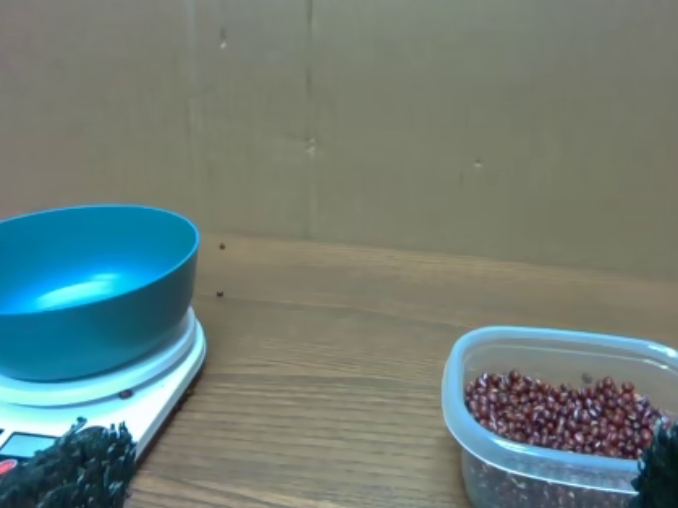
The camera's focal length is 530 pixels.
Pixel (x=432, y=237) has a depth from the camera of 62 centimetres.
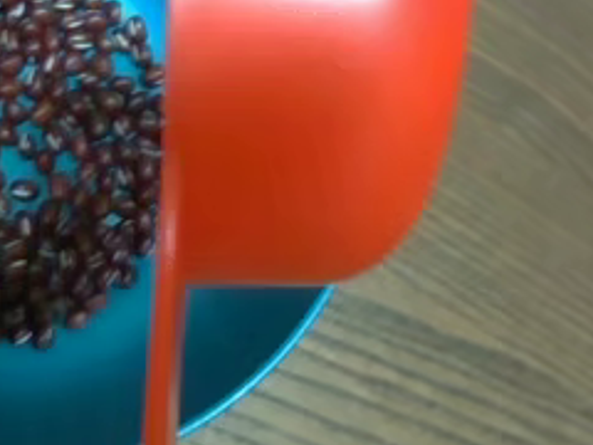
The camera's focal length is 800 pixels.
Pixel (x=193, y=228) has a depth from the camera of 9 centimetres.
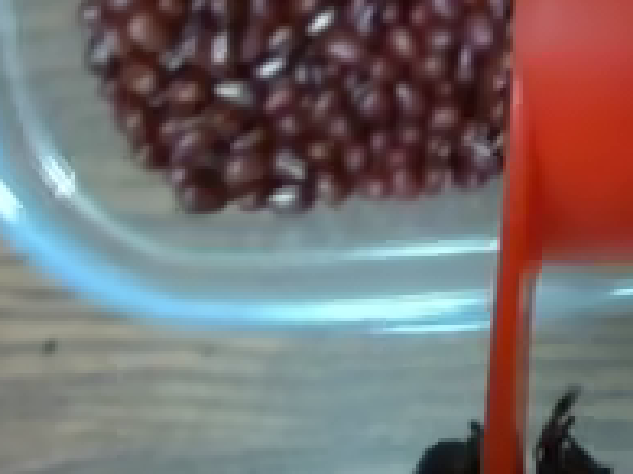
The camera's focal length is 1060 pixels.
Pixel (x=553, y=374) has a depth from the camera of 23 centimetres.
